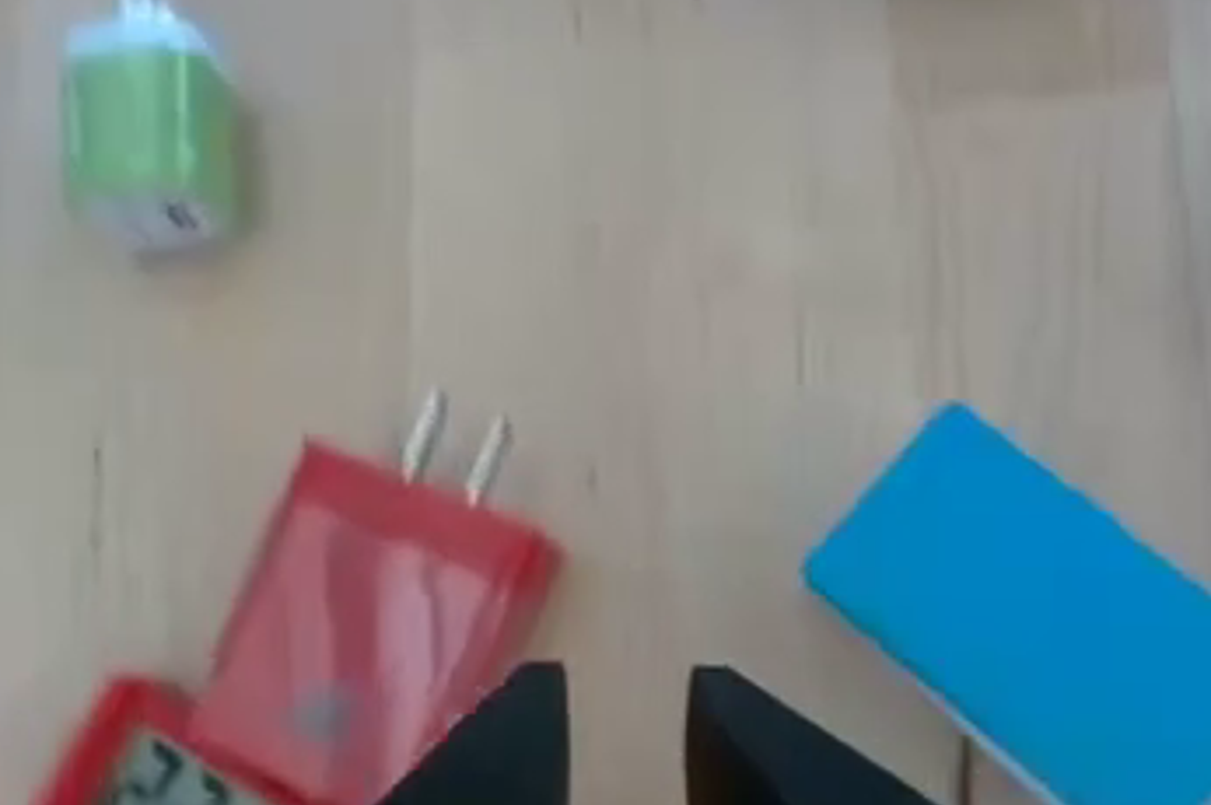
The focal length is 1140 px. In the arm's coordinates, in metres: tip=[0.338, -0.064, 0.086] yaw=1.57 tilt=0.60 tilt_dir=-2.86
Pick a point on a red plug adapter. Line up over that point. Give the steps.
Red plug adapter: at (383, 631)
Where the gripper would land: (674, 739)
Gap right in the image ≈ -0.045 m
Gap up in the image ≈ 0.017 m
Image right, in the arm's axes = (cos(yaw), sin(yaw)) = (cos(1.57), sin(1.57)) = (0.001, 1.000)
Image up, in the arm's axes = (-sin(yaw), cos(yaw)) = (-1.000, 0.001)
Move = gap right × image right + gap up × image up = -0.045 × (0.001, 1.000) + 0.017 × (-1.000, 0.001) = (-0.017, -0.045) m
Target = tip + move = (0.338, -0.064) + (-0.017, -0.045) = (0.321, -0.109) m
Length of the move = √((-0.017)² + (-0.045)²) = 0.048 m
Lined up before moving (within 0.02 m)? 0.048 ≥ 0.02, so no
